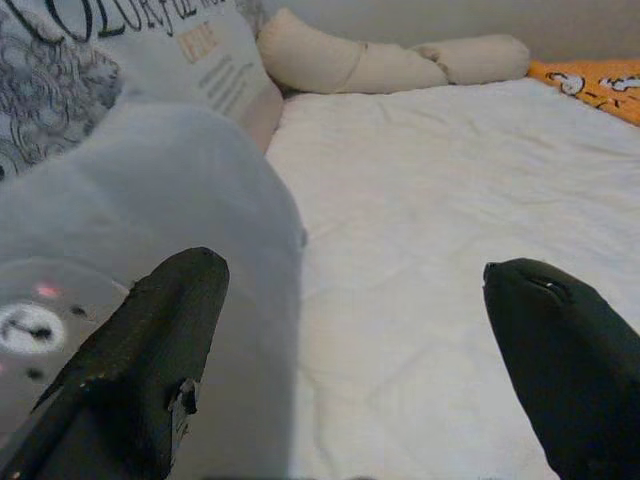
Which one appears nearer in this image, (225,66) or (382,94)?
(225,66)

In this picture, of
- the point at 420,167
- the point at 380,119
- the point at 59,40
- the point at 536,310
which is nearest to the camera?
the point at 536,310

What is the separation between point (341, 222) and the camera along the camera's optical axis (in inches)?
22.82

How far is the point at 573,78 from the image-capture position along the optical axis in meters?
1.03

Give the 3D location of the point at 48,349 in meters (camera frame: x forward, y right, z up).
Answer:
(0.175, -0.118, -0.047)

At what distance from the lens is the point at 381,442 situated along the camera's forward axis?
1.022 feet

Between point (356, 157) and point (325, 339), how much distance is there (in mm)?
448

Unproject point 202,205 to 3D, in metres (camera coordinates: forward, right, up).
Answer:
(0.302, -0.089, 0.026)

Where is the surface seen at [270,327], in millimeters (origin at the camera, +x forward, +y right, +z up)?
(315, -41, -67)

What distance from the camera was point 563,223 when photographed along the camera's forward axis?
547mm

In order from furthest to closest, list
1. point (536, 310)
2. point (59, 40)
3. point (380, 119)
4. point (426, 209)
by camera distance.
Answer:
point (380, 119) → point (426, 209) → point (59, 40) → point (536, 310)

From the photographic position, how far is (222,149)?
0.36 metres

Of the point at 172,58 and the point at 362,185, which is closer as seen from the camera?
the point at 172,58

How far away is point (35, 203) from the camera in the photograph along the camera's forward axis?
21.0cm

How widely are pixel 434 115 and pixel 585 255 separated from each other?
20.66 inches

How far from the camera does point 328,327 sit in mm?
413

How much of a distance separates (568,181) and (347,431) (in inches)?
21.59

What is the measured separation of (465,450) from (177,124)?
33.7 centimetres

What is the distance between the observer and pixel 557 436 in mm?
75

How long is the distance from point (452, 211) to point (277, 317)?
355 mm

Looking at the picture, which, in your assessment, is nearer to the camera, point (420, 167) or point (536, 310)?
point (536, 310)

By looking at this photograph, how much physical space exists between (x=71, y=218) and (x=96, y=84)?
23.7cm

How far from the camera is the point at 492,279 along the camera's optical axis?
94 mm
